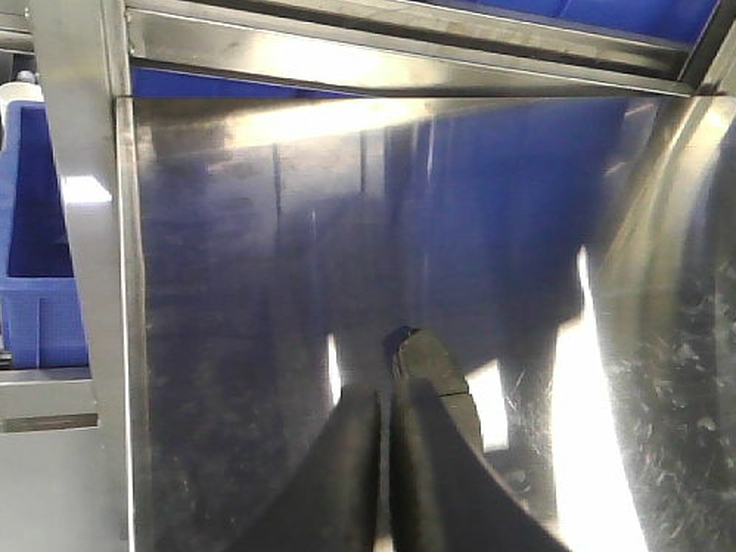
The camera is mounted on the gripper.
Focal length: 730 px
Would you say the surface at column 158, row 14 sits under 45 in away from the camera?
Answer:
yes
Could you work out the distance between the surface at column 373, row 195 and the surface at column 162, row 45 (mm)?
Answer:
approximately 204 mm
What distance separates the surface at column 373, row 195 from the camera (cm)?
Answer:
approximately 54.3 cm
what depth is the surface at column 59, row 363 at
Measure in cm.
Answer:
approximately 90.7 cm
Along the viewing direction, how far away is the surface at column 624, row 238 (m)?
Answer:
approximately 0.560 m
